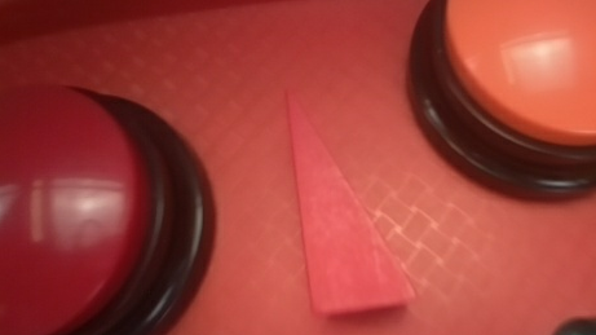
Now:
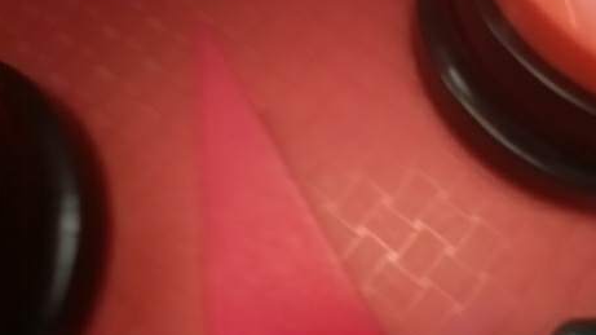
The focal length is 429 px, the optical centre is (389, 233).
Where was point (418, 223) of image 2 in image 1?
[413, 207]
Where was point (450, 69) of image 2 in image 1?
[430, 109]
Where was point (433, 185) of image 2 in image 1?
[423, 184]
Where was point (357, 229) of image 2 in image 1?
[375, 212]
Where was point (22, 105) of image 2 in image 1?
[158, 134]
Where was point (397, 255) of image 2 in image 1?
[401, 228]
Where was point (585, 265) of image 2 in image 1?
[520, 234]
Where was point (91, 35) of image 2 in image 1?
[188, 83]
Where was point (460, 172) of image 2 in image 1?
[440, 175]
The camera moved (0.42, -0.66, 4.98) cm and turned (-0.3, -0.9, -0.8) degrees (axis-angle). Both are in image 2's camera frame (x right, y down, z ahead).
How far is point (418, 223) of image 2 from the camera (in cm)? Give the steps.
Same point in image 1: (413, 207)
Lens distortion: small
Corrected for the turn = (413, 207) rotated by (0.3, 0.9, 0.8) degrees = (420, 205)
Disparity in y = 205 − 223 = -18 px
Pixels from centre = 205 − 233 = -28 px
Depth = (focal length × move down − pixels from centre × move ahead) / disparity = (429 × (-0.66) − (-28) × 4.98) / (-18) = (-283.14 − (-139.44)) / (-18) = -143.7 / (-18) = 8.0 cm
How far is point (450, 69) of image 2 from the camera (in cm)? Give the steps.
Same point in image 1: (430, 109)
Lens distortion: small
Corrected for the turn = (430, 109) rotated by (0.3, 0.9, 0.8) degrees = (439, 107)
Disparity in y = 107 − 69 = 38 px
Pixels from centre = 107 − 233 = -126 px
Depth = (focal length × move down − pixels from centre × move ahead) / disparity = (429 × (-0.66) − (-126) × 4.98) / 38 = (-283.14 − (-627.48)) / 38 = 344.34 / 38 = 9.1 cm
